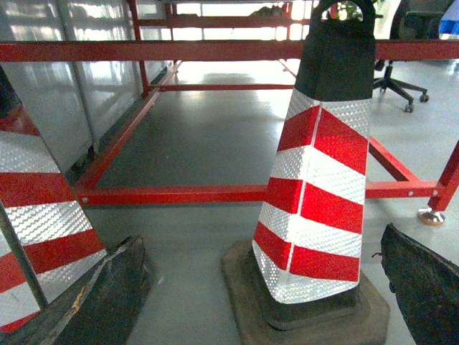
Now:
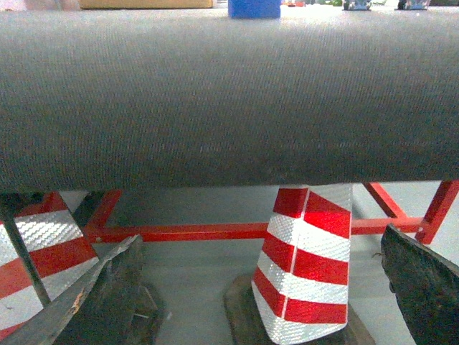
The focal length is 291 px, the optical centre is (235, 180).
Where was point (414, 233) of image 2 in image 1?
[427, 198]
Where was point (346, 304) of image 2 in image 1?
[358, 258]
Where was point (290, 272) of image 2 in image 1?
[298, 213]
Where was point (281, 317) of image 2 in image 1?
[286, 270]
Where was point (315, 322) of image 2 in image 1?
[324, 277]
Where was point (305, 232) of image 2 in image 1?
[315, 162]
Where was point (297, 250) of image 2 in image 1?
[306, 185]
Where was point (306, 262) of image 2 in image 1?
[316, 200]
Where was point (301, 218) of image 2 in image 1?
[311, 145]
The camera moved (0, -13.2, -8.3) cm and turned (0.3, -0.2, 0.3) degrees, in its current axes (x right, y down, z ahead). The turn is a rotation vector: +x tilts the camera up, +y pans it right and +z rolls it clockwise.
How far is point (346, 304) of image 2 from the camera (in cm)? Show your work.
Same point in image 1: (358, 258)
Lens distortion: small
Corrected for the turn = (358, 258) rotated by (-0.3, 0.2, -0.3) degrees = (360, 259)
Shift in y = 259 - 304 = -45 px
Pixels from centre = 259 - 180 = 79 px
Depth = (focal length * move down - pixels from centre * move ahead) / shift = (291 * (-13.2) - 79 * (-8.3)) / (-45) = (-3841.2 - (-655.7)) / (-45) = -3185.5 / (-45) = 70.8 cm
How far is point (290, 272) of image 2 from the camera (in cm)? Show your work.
Same point in image 1: (298, 213)
Lens distortion: small
Corrected for the turn = (298, 213) rotated by (-0.3, 0.2, -0.3) degrees = (299, 214)
Shift in y = 214 - 272 = -58 px
Pixels from centre = 214 - 180 = 34 px
Depth = (focal length * move down - pixels from centre * move ahead) / shift = (291 * (-13.2) - 34 * (-8.3)) / (-58) = (-3841.2 - (-282.2)) / (-58) = -3559 / (-58) = 61.4 cm
